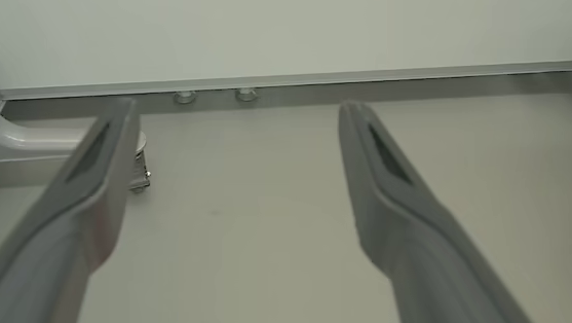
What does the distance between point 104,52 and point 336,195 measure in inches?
14.02

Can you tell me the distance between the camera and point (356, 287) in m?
0.56

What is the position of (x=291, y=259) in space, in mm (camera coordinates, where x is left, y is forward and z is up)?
(-5, 567, -104)

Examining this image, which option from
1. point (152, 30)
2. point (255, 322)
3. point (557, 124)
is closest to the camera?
point (255, 322)

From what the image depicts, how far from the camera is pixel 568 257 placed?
0.61 metres

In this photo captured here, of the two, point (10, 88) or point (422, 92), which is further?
point (422, 92)

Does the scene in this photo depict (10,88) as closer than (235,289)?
No

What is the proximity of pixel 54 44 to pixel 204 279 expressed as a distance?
0.36m

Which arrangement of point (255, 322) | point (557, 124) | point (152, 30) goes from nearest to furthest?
1. point (255, 322)
2. point (152, 30)
3. point (557, 124)

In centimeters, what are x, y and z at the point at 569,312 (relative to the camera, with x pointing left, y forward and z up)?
(-28.5, 56.4, -15.0)

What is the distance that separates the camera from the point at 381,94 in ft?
2.55

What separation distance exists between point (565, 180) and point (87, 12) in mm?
646

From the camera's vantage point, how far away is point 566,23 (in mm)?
744

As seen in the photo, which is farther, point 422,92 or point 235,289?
point 422,92

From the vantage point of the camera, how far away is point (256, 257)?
56.3 centimetres

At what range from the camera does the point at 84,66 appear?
2.153ft

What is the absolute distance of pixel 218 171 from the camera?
0.64 m

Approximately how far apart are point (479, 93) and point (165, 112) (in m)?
0.48

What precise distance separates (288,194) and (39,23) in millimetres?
382

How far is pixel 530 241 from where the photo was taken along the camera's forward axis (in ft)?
2.04

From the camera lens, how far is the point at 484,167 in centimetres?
69.4

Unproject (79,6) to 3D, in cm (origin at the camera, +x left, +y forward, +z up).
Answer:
(25.8, 59.1, 19.3)

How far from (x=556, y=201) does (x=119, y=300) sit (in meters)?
0.53
